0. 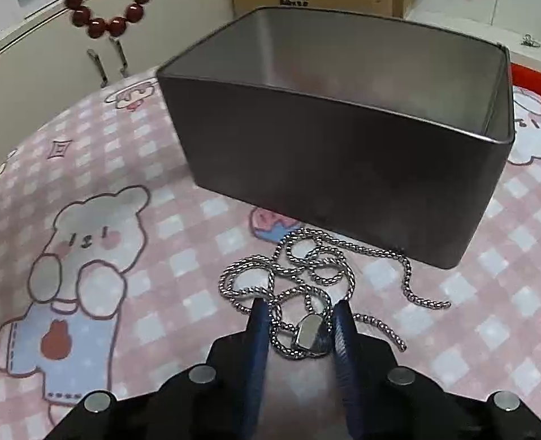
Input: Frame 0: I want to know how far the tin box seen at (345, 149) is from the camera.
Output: Roughly 12 cm.
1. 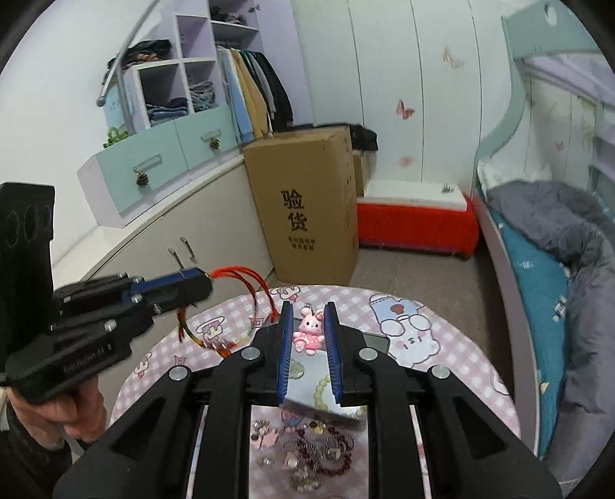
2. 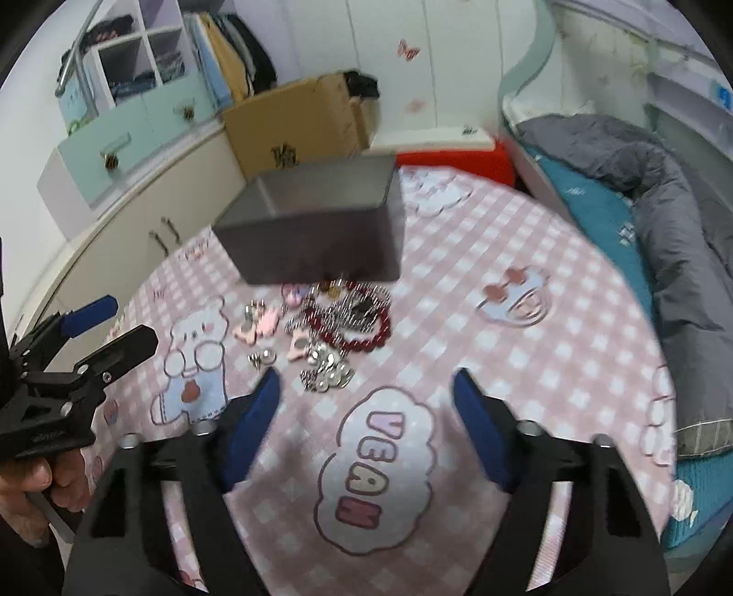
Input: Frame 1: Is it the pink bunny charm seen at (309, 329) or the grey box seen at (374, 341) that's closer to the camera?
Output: The pink bunny charm.
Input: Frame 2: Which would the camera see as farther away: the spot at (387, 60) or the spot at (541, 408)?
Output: The spot at (387, 60).
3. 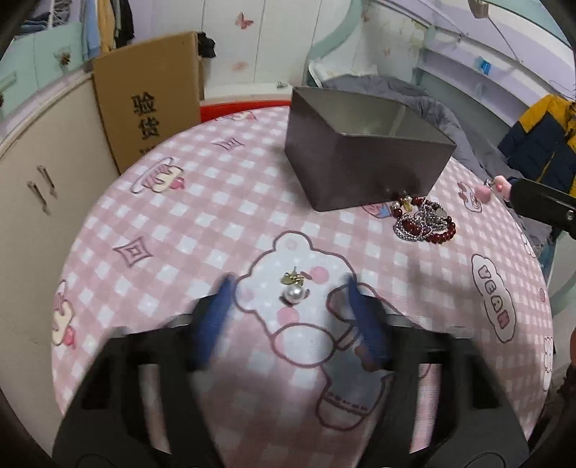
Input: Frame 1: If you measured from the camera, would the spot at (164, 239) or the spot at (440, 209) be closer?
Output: The spot at (164, 239).
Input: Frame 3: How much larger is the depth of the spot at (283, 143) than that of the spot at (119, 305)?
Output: Roughly 13 cm.
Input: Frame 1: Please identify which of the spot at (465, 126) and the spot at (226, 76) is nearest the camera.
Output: The spot at (226, 76).
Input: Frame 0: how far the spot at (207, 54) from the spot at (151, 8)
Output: Roughly 78 cm.
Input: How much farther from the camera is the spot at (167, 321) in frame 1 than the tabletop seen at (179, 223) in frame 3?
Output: 61 cm.
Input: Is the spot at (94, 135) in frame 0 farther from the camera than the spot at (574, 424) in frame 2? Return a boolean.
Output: True
